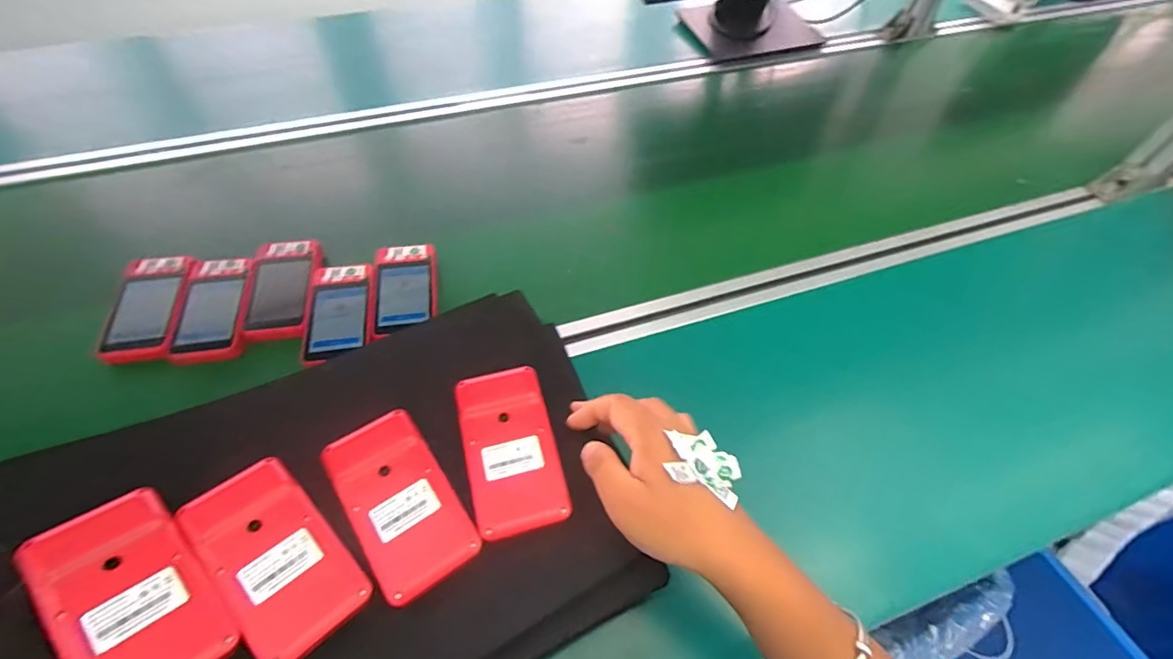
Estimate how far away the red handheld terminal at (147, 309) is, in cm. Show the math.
Opposite edges: (161, 257), (125, 364)
Physical span ≈ 11.5 cm
Apparent span = √((161 - 125)² + (364 - 257)²) = 113 px
Focal length ≈ 520 px
Distance from the camera = focal length · physical span / apparent span = 520 · 11.5 / 113 = 52.9 cm
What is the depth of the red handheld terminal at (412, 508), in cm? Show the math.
Opposite edges: (357, 429), (438, 582)
Physical span ≈ 11.4 cm
Apparent span = √((438 - 357)² + (582 - 429)²) = 173 px
Distance from the camera = focal length · physical span / apparent span = 520 · 11.4 / 173 = 34.3 cm
